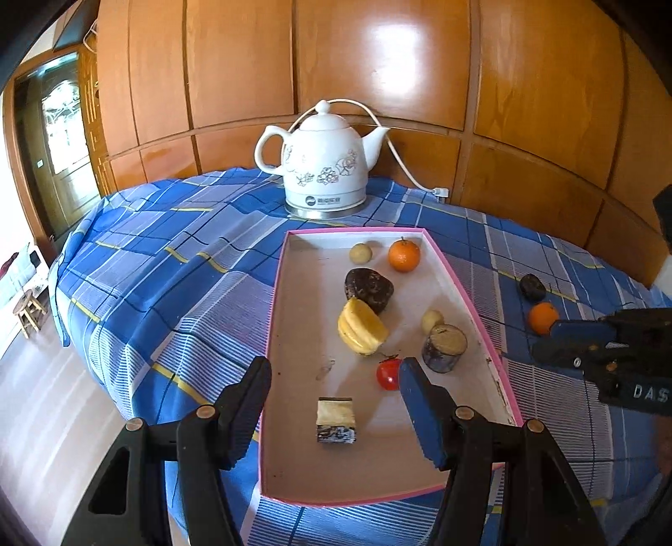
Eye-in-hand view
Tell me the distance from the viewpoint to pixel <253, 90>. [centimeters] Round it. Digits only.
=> 47
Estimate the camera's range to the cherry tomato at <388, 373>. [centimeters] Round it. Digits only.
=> 18
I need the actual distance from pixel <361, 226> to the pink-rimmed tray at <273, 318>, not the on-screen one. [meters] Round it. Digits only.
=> 0.23
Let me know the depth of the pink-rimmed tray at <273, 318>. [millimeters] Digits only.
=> 220
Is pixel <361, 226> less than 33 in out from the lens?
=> Yes.
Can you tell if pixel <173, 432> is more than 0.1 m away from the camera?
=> No.
